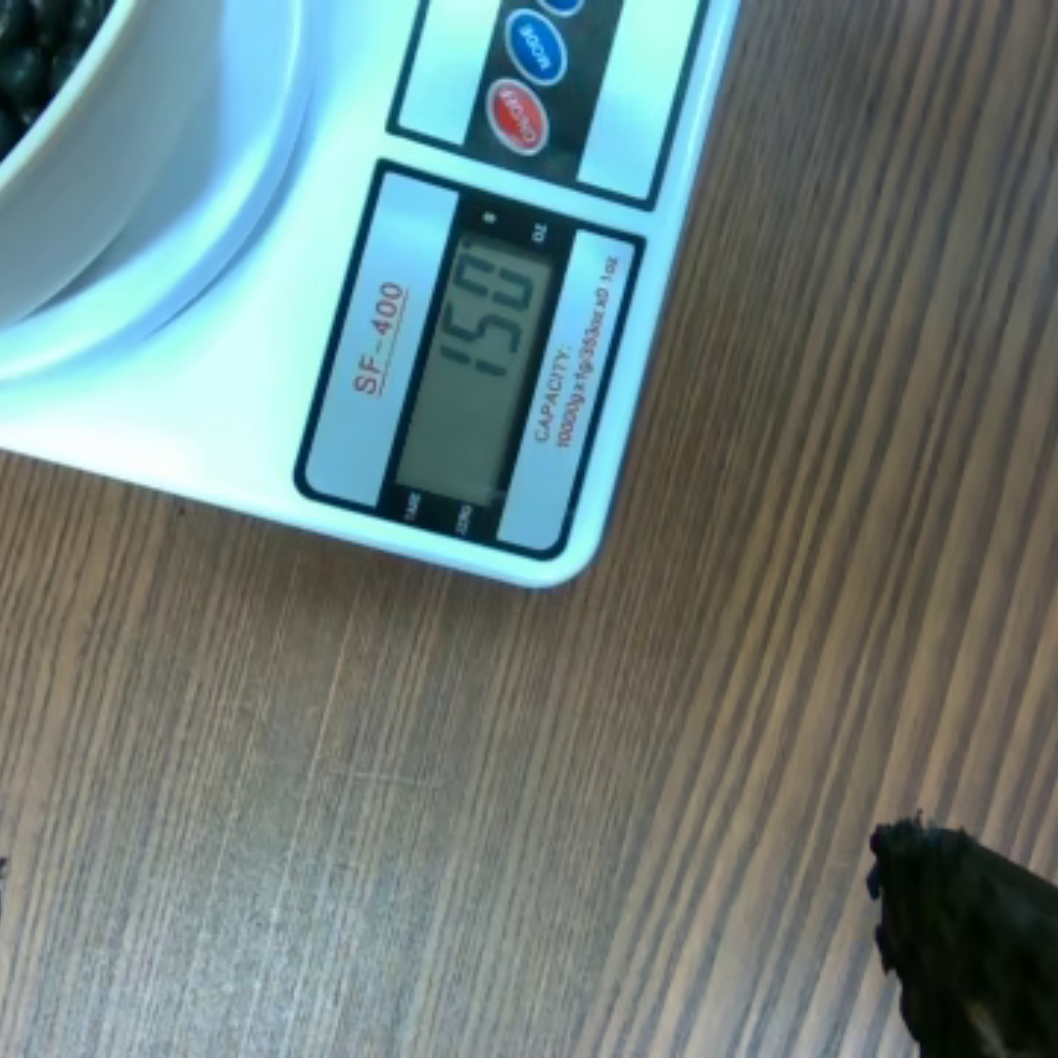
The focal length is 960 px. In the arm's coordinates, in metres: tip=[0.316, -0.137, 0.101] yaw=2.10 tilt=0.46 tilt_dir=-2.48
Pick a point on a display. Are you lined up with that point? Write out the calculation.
Display: pixel (468, 407)
Spot straight below the gripper: (489, 688)
Error right in the image ~ -0.004 m
Error up in the image ~ 0.058 m
Image right, in the arm's axes = (cos(yaw), sin(yaw)) = (cos(2.10), sin(2.10)) = (-0.505, 0.863)
Image up, in the arm's axes = (-sin(yaw), cos(yaw)) = (-0.863, -0.505)
Move = error right * image right + error up * image up = -0.004 * (-0.505, 0.863) + 0.058 * (-0.863, -0.505) = (-0.048, -0.033) m
New position = tip + move = (0.316, -0.137) + (-0.048, -0.033) = (0.268, -0.170) m
Distance to move = sqrt((-0.048)**2 + (-0.033)**2) = 0.058 m
Lined up (within 0.02 m)? 0.058 >= 0.02, so no
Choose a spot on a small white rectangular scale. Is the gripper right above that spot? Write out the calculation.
Small white rectangular scale: pixel (383, 395)
Spot straight below the gripper: (489, 688)
Error right in the image ~ -0.020 m
Error up in the image ~ 0.060 m
Image right, in the arm's axes = (cos(yaw), sin(yaw)) = (cos(2.10), sin(2.10)) = (-0.505, 0.863)
Image up, in the arm's axes = (-sin(yaw), cos(yaw)) = (-0.863, -0.505)
Move = error right * image right + error up * image up = -0.020 * (-0.505, 0.863) + 0.060 * (-0.863, -0.505) = (-0.042, -0.048) m
New position = tip + move = (0.316, -0.137) + (-0.042, -0.048) = (0.274, -0.185) m
Distance to move = sqrt((-0.042)**2 + (-0.048)**2) = 0.064 m
Lined up (within 0.02 m)? 0.064 >= 0.02, so no
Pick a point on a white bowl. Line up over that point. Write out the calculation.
White bowl: pixel (36, 221)
Spot straight below the gripper: (489, 688)
Error right in the image ~ -0.053 m
Error up in the image ~ 0.072 m
Image right, in the arm's axes = (cos(yaw), sin(yaw)) = (cos(2.10), sin(2.10)) = (-0.505, 0.863)
Image up, in the arm's axes = (-sin(yaw), cos(yaw)) = (-0.863, -0.505)
Move = error right * image right + error up * image up = -0.053 * (-0.505, 0.863) + 0.072 * (-0.863, -0.505) = (-0.035, -0.082) m
New position = tip + move = (0.316, -0.137) + (-0.035, -0.082) = (0.281, -0.219) m
Distance to move = sqrt((-0.035)**2 + (-0.082)**2) = 0.089 m
Lined up already (within 0.02 m)? 0.089 >= 0.02, so no
